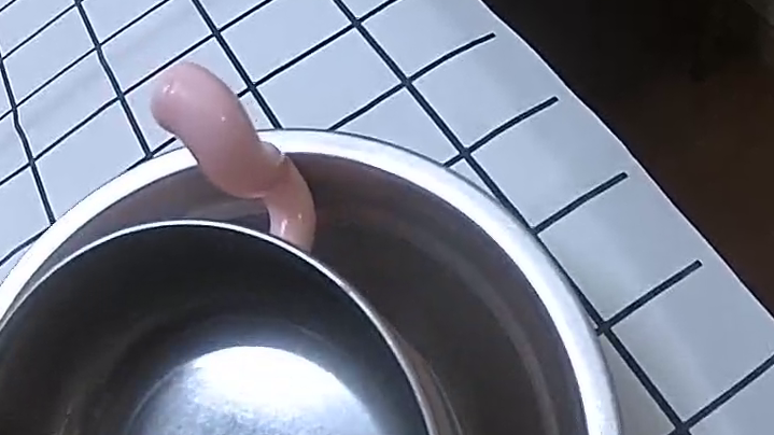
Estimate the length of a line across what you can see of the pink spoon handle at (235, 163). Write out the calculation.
True size ≈ 1.5 cm
Opposite edges: (212, 183), (263, 140)
Apparent size = √((263 − 212)² + (183 − 140)²) = 67 px
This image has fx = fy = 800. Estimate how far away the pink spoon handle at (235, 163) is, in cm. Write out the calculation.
Distance from the camera = focal length × true size / apparent size = 800 × 1.5 / 67 = 17.9 cm
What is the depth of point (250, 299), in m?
0.181
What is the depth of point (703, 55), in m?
1.094
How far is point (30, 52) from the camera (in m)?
0.334
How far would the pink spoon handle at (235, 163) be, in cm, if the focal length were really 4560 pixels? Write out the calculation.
Distance from the camera = focal length × true size / apparent size = 4560 × 1.5 / 67 = 102.1 cm
